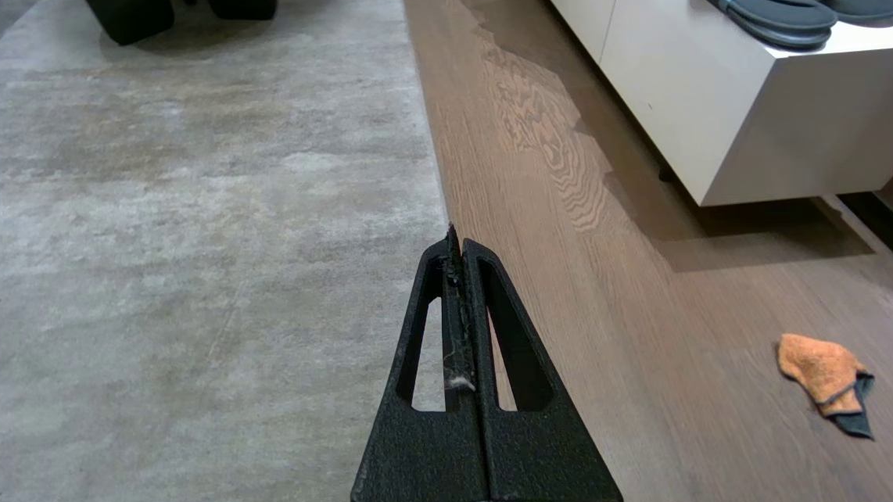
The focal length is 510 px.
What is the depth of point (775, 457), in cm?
76.8
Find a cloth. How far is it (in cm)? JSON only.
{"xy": [822, 372], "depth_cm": 81.9}
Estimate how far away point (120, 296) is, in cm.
100.4
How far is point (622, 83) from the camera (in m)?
1.245
